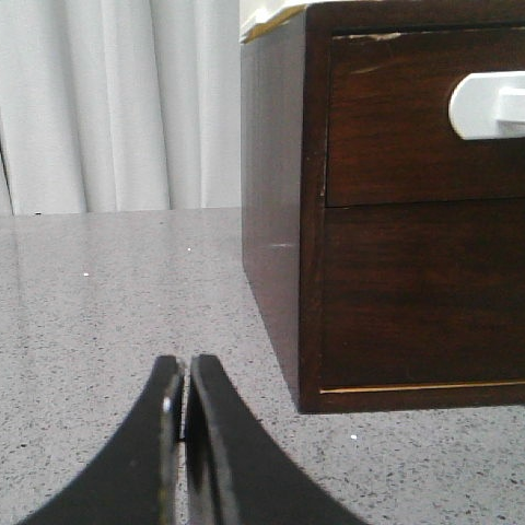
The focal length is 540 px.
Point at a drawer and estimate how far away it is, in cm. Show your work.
Location: (397, 150)
Endpoints: (427, 32), (433, 200)
Apparent size = sqrt((433 - 427)^2 + (200 - 32)^2) = 168 px
True size ≈ 7.8 cm
Depth = focal length * true size / apparent size = 540 * 7.8 / 168 = 25.1 cm
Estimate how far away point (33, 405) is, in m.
0.321
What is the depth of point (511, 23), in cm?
24.7
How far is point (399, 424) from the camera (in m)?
0.288
